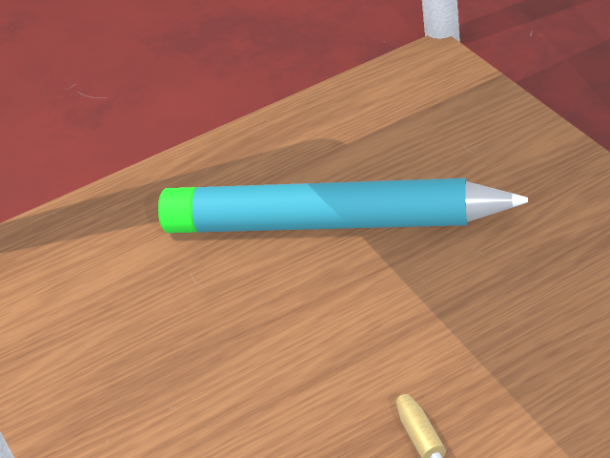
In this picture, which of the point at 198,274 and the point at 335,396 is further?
the point at 198,274

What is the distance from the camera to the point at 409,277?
40.9 centimetres

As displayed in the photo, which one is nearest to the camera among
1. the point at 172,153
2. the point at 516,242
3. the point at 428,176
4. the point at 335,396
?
the point at 335,396

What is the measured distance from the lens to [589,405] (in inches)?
13.96

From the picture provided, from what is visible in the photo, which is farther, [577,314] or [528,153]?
[528,153]

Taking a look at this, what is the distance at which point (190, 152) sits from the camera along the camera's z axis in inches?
19.09

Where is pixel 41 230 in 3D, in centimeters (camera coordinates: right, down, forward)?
(-10.9, 0.1, 46.0)

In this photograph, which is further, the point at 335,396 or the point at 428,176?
the point at 428,176

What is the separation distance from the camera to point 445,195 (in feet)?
1.358

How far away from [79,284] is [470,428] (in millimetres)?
165

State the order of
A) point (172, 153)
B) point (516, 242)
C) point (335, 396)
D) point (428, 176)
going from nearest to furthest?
1. point (335, 396)
2. point (516, 242)
3. point (428, 176)
4. point (172, 153)

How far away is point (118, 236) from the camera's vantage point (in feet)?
1.477

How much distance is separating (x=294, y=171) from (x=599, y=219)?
0.126 m

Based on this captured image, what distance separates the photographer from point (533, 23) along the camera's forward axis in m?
0.532

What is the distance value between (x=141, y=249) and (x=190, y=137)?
8.1 centimetres

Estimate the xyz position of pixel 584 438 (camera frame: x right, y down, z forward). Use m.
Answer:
(0.087, 0.065, 0.345)

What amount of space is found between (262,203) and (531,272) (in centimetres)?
10.4

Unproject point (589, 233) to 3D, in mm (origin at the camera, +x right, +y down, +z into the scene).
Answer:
(105, 2, 412)

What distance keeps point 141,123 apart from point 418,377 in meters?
0.209

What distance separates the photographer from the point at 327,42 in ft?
1.793

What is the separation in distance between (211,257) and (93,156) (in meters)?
0.103

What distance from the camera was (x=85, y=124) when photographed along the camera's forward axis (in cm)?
52.5

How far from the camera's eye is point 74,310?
1.384 ft
